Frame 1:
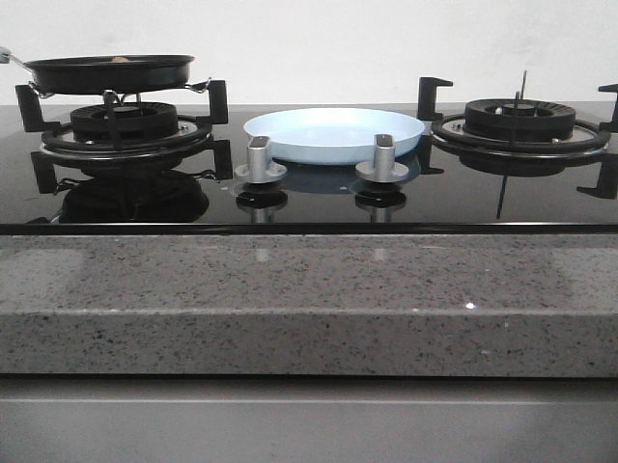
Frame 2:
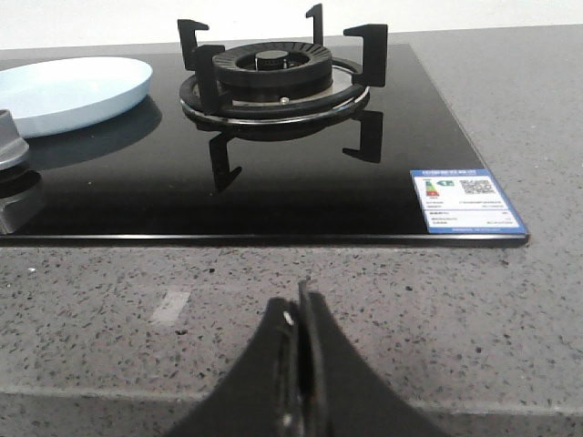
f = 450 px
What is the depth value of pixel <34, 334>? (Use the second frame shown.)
~18.8 cm

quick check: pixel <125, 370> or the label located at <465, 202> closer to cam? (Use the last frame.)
pixel <125, 370>

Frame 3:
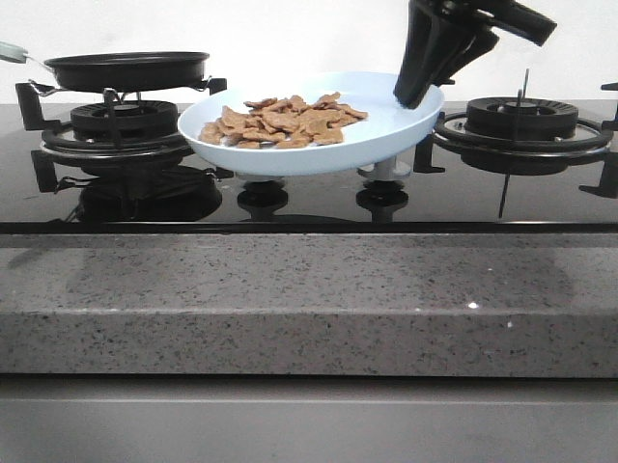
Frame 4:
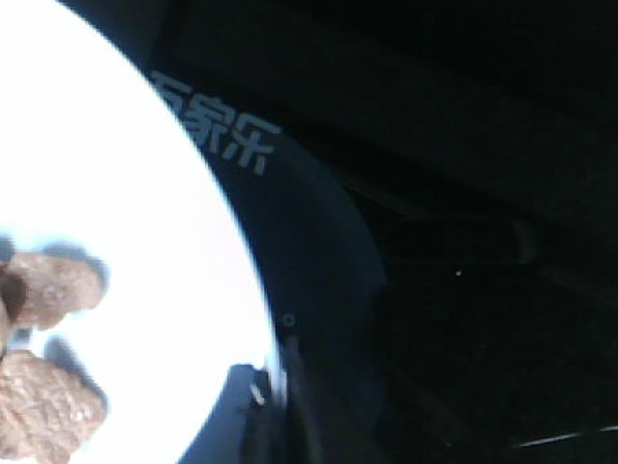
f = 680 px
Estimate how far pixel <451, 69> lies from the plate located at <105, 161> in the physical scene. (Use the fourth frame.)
~9.7 cm

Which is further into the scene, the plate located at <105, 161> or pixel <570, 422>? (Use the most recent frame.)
pixel <570, 422>

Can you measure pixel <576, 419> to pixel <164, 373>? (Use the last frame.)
~10.2 cm

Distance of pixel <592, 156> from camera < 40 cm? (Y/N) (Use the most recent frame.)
Y

